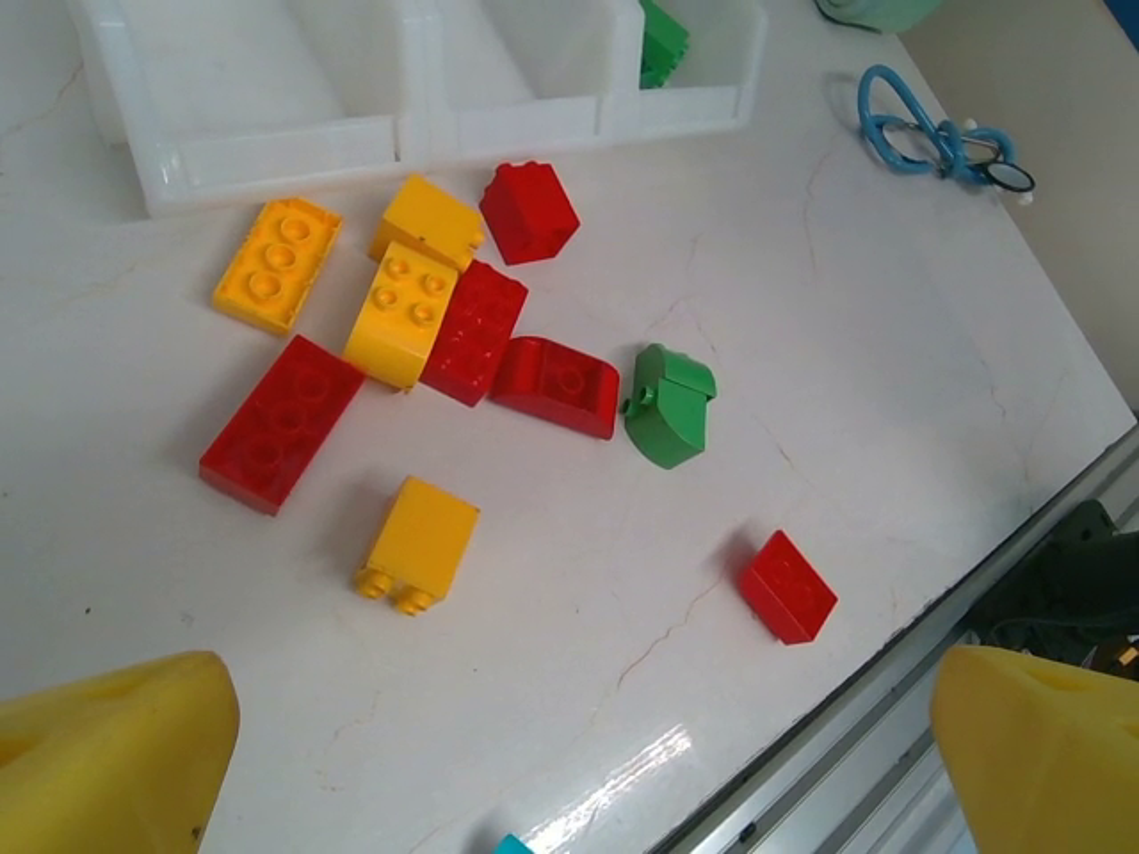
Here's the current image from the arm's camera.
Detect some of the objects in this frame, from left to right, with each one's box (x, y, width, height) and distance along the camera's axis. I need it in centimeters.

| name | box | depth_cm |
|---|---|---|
| white plastic tray | [68, 0, 699, 215] | 32.0 |
| red toy brick | [199, 336, 166, 180] | 25.2 |
| yellow toy brick | [214, 199, 128, 135] | 29.2 |
| yellow toy brick | [343, 242, 114, 148] | 27.6 |
| yellow toy brick | [354, 477, 127, 139] | 25.6 |
| yellow toy brick | [368, 174, 116, 98] | 31.0 |
| red toy brick | [420, 260, 109, 147] | 32.3 |
| red toy brick | [481, 162, 99, 103] | 34.1 |
| red toy brick | [489, 336, 130, 103] | 32.1 |
| green toy brick | [621, 343, 96, 127] | 33.7 |
| green toy brick | [641, 0, 48, 89] | 44.2 |
| red toy brick | [737, 530, 99, 116] | 34.1 |
| blue cable | [858, 64, 158, 121] | 60.8 |

